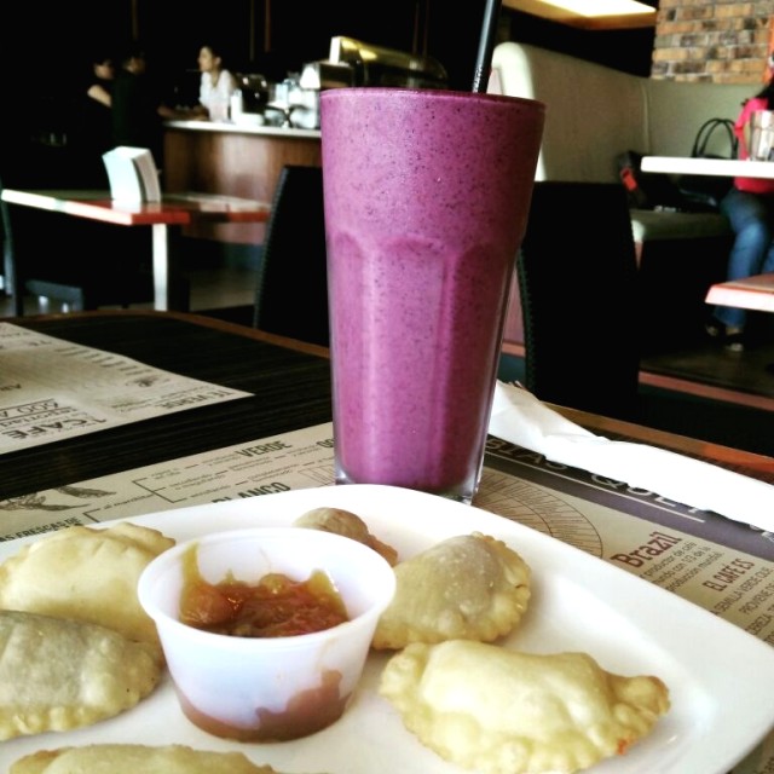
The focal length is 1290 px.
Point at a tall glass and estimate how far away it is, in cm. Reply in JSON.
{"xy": [420, 276], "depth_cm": 44.7}
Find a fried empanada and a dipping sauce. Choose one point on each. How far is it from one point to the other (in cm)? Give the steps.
Fried empanada: at (456, 594), depth ≈ 38.8 cm
Dipping sauce: at (260, 604), depth ≈ 38.3 cm
Offset in the image plane ≈ 5.9 cm
Depth offset = 38.8 - 38.3 = 0.5 cm
Total distance = sqrt(offset in the image plane^2 + depth offset^2) = sqrt(5.9^2 + 0.5^2) = 5.9 cm
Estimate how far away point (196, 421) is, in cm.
52.9
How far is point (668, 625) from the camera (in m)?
0.38
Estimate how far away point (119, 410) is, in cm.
53.3
